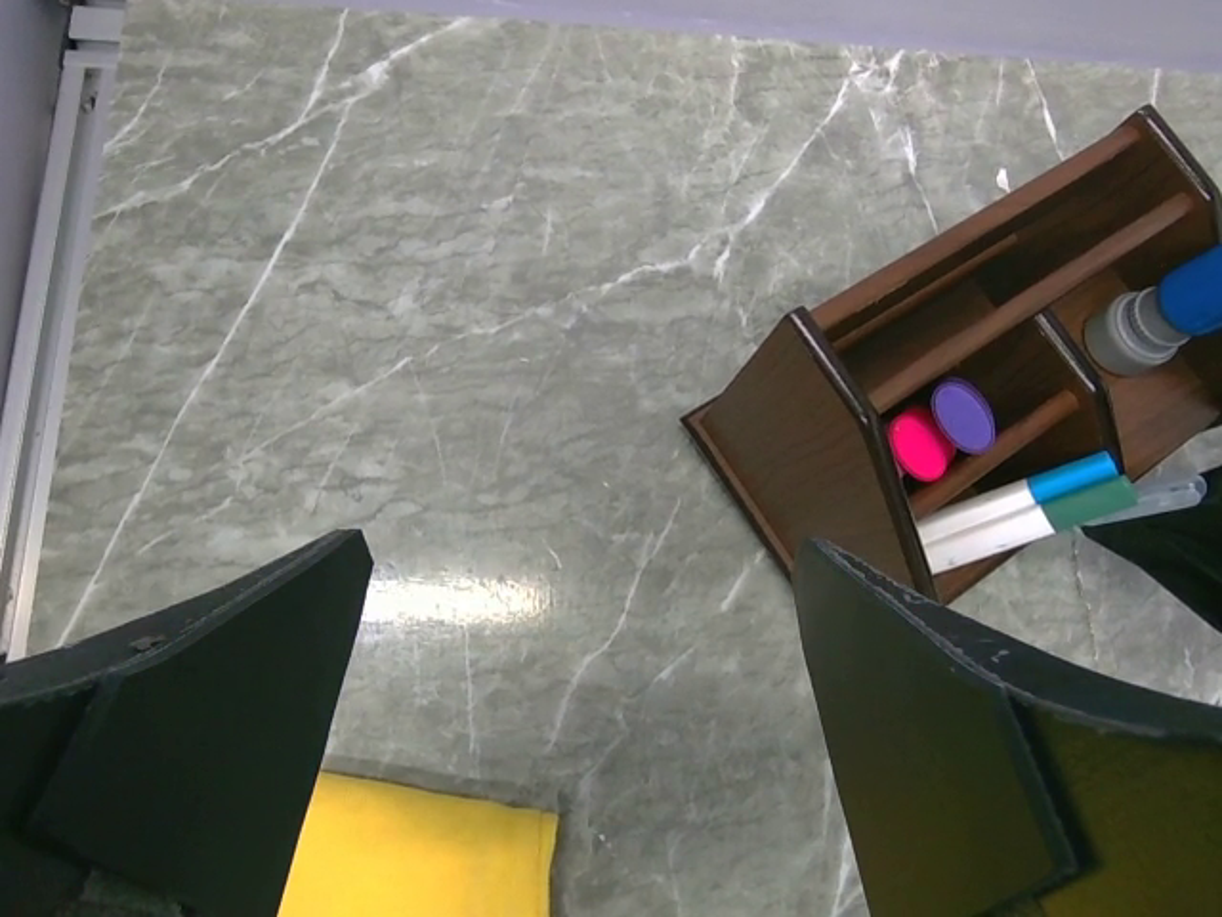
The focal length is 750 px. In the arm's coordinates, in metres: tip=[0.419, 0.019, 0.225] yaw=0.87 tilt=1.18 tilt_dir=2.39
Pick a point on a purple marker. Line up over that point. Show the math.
Purple marker: at (961, 409)
Going straight down, the gripper lands at: (540, 632)
Offset right in the picture: about 0.132 m
Offset up in the picture: about 0.065 m
Picture right, in the arm's axes = (cos(yaw), sin(yaw)) = (cos(0.87), sin(0.87)) = (0.645, 0.764)
Picture up, in the arm's axes = (-sin(yaw), cos(yaw)) = (-0.764, 0.645)
Move = offset right * picture right + offset up * picture up = 0.132 * (0.645, 0.764) + 0.065 * (-0.764, 0.645) = (0.035, 0.143) m
Goal = tip + move = (0.419, 0.019) + (0.035, 0.143) = (0.454, 0.162) m
Length of the move = sqrt(0.035^2 + 0.143^2) = 0.147 m
Lined up already (within 0.02 m)? 0.147 >= 0.02, so no
